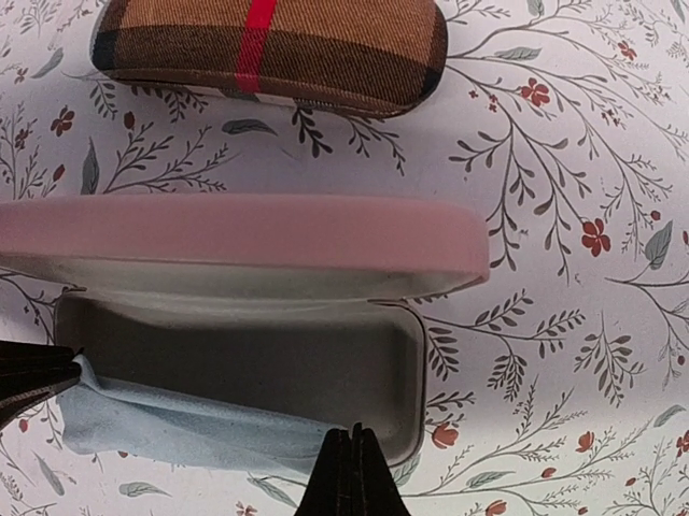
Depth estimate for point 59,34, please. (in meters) 0.150 meters
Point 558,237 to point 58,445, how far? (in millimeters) 279 millimeters
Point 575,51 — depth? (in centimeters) 15.2 centimeters
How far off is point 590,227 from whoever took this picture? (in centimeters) 14.8 centimeters
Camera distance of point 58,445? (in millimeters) 140 millimeters
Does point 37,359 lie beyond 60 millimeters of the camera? Yes
